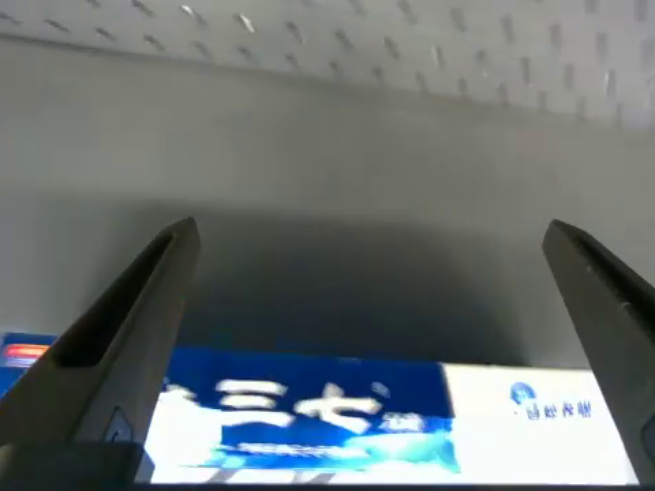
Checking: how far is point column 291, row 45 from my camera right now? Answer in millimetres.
Depth: 239 mm.
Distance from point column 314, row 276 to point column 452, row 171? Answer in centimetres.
Roughly 10.1 cm in a straight line.
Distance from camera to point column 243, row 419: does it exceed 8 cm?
Yes
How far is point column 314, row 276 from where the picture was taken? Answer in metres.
Point column 314, row 276 sits about 0.228 m away.
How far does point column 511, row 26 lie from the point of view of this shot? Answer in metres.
0.219 m.
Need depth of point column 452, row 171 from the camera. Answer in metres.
That's 0.257 m.
